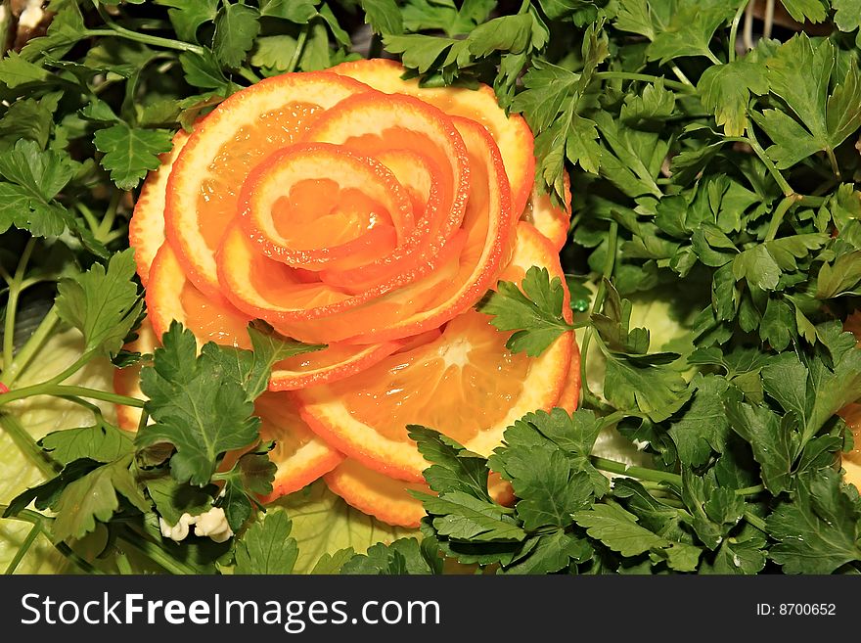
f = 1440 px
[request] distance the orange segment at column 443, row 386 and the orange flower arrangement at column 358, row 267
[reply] 4 cm
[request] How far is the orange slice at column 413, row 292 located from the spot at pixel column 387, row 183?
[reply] 3 cm
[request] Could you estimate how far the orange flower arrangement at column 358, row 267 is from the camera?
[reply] 38 cm
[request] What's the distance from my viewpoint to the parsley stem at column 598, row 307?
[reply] 41 cm
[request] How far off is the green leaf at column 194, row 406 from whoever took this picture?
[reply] 36 cm
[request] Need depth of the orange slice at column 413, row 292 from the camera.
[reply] 38 cm
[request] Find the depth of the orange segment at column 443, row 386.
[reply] 39 cm
